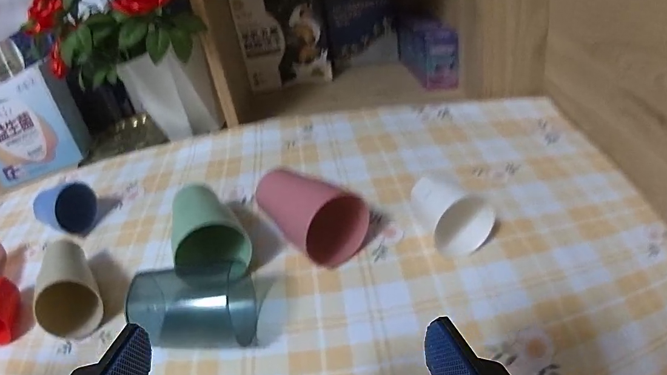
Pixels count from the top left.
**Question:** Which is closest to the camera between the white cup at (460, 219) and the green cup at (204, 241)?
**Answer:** The white cup

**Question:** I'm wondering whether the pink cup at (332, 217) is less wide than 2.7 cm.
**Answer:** No

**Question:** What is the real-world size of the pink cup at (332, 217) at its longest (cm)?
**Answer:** Roughly 11 cm

